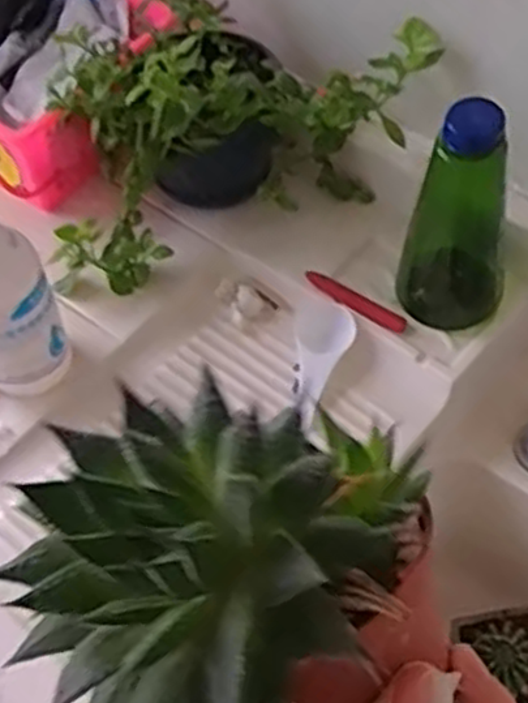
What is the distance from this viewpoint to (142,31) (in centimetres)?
81.3

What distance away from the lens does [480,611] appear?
789mm

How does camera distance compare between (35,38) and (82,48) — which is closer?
(82,48)

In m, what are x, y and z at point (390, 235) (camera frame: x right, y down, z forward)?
(0.114, -0.104, 0.806)

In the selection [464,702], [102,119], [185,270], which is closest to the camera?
[464,702]

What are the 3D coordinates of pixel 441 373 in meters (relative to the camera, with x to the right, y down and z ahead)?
(0.145, 0.018, 0.725)

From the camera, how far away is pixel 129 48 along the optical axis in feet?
2.581

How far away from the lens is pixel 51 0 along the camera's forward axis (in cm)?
86.1

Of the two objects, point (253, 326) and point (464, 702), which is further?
point (253, 326)

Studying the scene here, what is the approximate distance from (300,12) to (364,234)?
0.704ft

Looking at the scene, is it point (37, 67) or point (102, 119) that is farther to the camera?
point (37, 67)

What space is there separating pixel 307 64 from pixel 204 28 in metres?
0.116

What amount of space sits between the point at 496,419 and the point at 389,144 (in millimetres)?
255

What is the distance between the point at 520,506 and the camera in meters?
0.758

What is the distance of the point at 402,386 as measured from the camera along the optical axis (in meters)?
0.728

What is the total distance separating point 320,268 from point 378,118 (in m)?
0.139

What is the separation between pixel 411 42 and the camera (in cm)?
70.7

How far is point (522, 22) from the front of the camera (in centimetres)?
67.2

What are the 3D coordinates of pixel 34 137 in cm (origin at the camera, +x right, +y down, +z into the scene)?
(-19.4, -18.1, 76.4)

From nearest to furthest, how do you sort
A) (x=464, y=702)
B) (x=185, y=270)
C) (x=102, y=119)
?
(x=464, y=702), (x=102, y=119), (x=185, y=270)

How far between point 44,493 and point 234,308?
569 millimetres

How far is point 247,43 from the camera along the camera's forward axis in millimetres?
801

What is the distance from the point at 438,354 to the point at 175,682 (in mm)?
556
